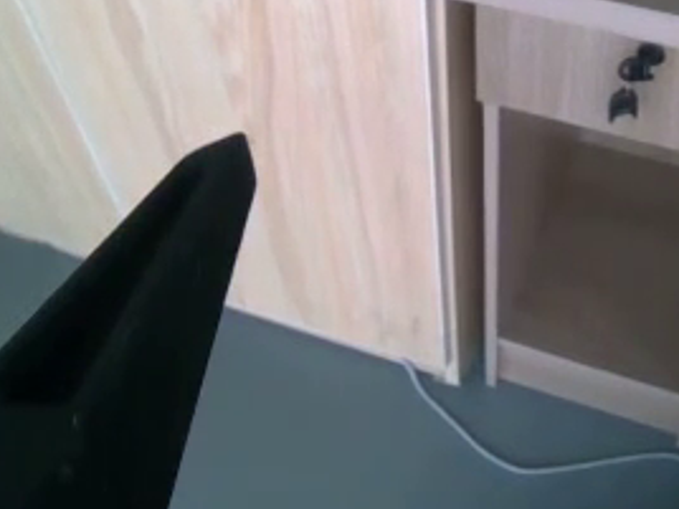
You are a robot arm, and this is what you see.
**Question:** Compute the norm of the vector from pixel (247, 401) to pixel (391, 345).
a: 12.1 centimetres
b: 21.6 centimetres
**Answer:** b: 21.6 centimetres

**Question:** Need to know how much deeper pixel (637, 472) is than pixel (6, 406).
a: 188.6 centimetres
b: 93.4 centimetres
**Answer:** b: 93.4 centimetres

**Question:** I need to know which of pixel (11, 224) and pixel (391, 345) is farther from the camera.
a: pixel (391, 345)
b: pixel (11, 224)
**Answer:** b: pixel (11, 224)

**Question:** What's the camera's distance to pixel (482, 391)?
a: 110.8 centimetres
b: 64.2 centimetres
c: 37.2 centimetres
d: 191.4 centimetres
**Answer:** a: 110.8 centimetres

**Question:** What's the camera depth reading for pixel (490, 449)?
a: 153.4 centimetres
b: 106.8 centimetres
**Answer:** b: 106.8 centimetres

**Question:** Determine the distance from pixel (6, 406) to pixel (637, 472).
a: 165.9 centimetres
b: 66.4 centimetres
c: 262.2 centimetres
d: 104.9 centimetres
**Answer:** d: 104.9 centimetres

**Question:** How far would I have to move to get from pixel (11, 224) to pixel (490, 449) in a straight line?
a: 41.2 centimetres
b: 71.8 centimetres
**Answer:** b: 71.8 centimetres

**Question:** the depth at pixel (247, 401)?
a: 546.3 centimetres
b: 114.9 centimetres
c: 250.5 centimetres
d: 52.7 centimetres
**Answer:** b: 114.9 centimetres

